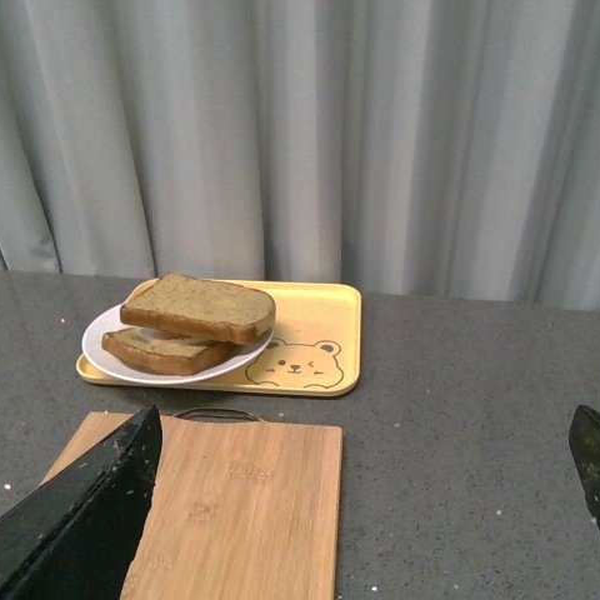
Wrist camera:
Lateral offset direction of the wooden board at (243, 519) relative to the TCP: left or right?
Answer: Left.
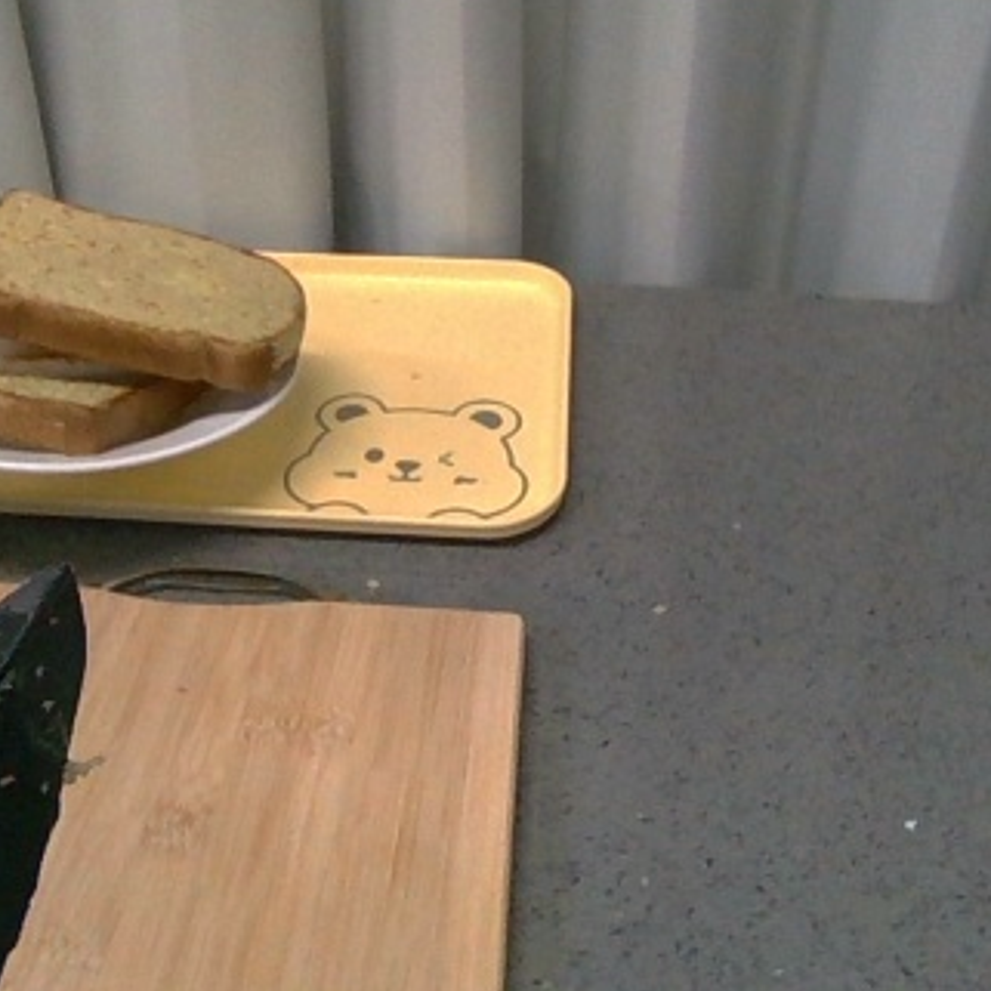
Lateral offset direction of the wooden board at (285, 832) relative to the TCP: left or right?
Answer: Left.
